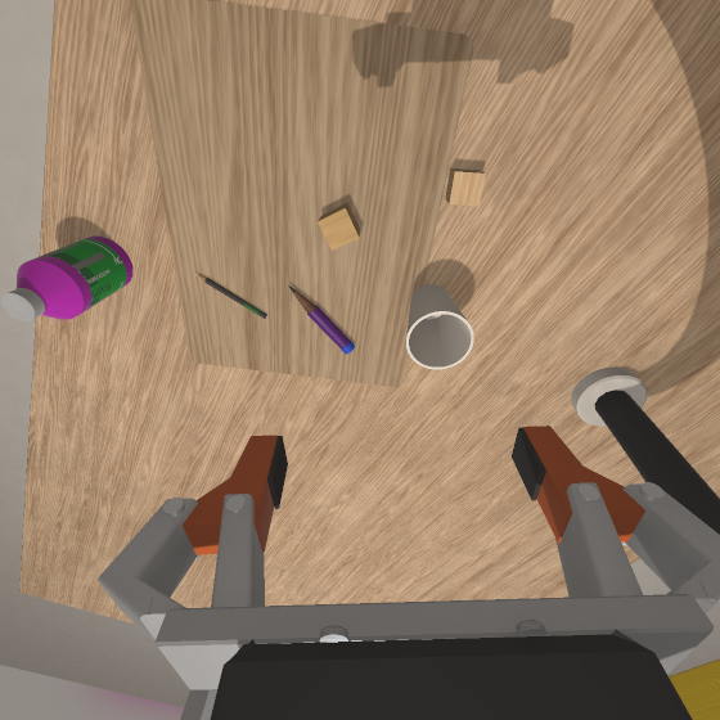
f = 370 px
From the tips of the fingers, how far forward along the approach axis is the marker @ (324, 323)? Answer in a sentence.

Projected onto the approach axis, the distance from the fingertips to the marker @ (324, 323) comes to 34.6 centimeters.

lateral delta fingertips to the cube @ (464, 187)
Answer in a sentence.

The side-to-side move that centers the gripper on the cube @ (464, 187) is 9.6 centimeters right.

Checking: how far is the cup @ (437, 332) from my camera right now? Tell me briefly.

The depth of the cup @ (437, 332) is 45.7 centimeters.

